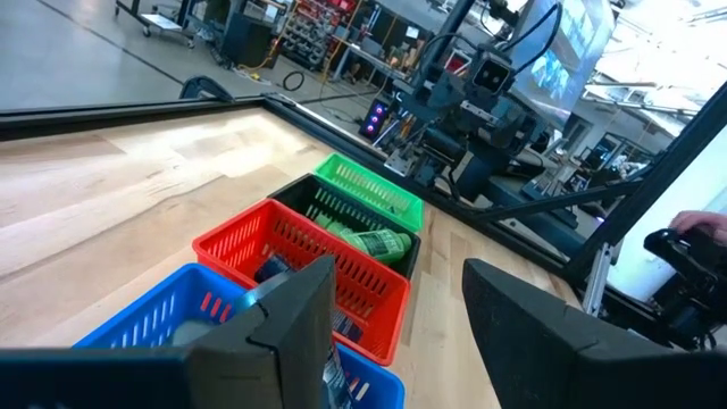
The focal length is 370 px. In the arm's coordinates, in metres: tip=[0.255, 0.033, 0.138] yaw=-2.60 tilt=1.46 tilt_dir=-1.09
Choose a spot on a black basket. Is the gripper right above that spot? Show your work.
Black basket: pixel (311, 197)
Where the gripper would land: below the image
Offset right in the image ≈ -0.012 m
Offset up in the image ≈ 0.304 m
Image right, in the arm's axes = (cos(yaw), sin(yaw)) = (cos(-2.60), sin(-2.60)) = (-0.857, -0.516)
Image up, in the arm's axes = (-sin(yaw), cos(yaw)) = (0.516, -0.857)
Move = offset right * image right + offset up * image up = -0.012 * (-0.857, -0.516) + 0.304 * (0.516, -0.857) = (0.167, -0.254) m
Target = tip + move = (0.255, 0.033) + (0.167, -0.254) = (0.422, -0.221) m
Distance to move = sqrt(0.167^2 + (-0.254)^2) = 0.304 m
Lined up (within 0.02 m)? 0.304 >= 0.02, so no
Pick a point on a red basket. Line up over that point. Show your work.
Red basket: pixel (268, 231)
Where the gripper would land: below the image
Offset right in the image ≈ -0.041 m
Offset up in the image ≈ 0.203 m
Image right, in the arm's axes = (cos(yaw), sin(yaw)) = (cos(-2.60), sin(-2.60)) = (-0.857, -0.516)
Image up, in the arm's axes = (-sin(yaw), cos(yaw)) = (0.516, -0.857)
Move = offset right * image right + offset up * image up = -0.041 * (-0.857, -0.516) + 0.203 * (0.516, -0.857) = (0.140, -0.153) m
Target = tip + move = (0.255, 0.033) + (0.140, -0.153) = (0.395, -0.120) m
Distance to move = sqrt(0.140^2 + (-0.153)^2) = 0.207 m
Lined up before the move (within 0.02 m)? 0.207 >= 0.02, so no
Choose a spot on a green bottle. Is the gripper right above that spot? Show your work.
Green bottle: pixel (384, 244)
Where the gripper would land: below the image
Offset right in the image ≈ 0.066 m
Offset up in the image ≈ 0.219 m
Image right, in the arm's axes = (cos(yaw), sin(yaw)) = (cos(-2.60), sin(-2.60)) = (-0.857, -0.516)
Image up, in the arm's axes = (-sin(yaw), cos(yaw)) = (0.516, -0.857)
Move = offset right * image right + offset up * image up = 0.066 * (-0.857, -0.516) + 0.219 * (0.516, -0.857) = (0.056, -0.222) m
Target = tip + move = (0.255, 0.033) + (0.056, -0.222) = (0.311, -0.189) m
Distance to move = sqrt(0.056^2 + (-0.222)^2) = 0.229 m
Lined up (within 0.02 m)? 0.229 >= 0.02, so no
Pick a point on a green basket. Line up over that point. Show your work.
Green basket: pixel (365, 185)
Where the gripper would land: below the image
Offset right in the image ≈ 0.053 m
Offset up in the image ≈ 0.383 m
Image right, in the arm's axes = (cos(yaw), sin(yaw)) = (cos(-2.60), sin(-2.60)) = (-0.857, -0.516)
Image up, in the arm's axes = (-sin(yaw), cos(yaw)) = (0.516, -0.857)
Move = offset right * image right + offset up * image up = 0.053 * (-0.857, -0.516) + 0.383 * (0.516, -0.857) = (0.152, -0.356) m
Target = tip + move = (0.255, 0.033) + (0.152, -0.356) = (0.407, -0.323) m
Distance to move = sqrt(0.152^2 + (-0.356)^2) = 0.387 m
Lined up before the move (within 0.02 m)? 0.387 >= 0.02, so no
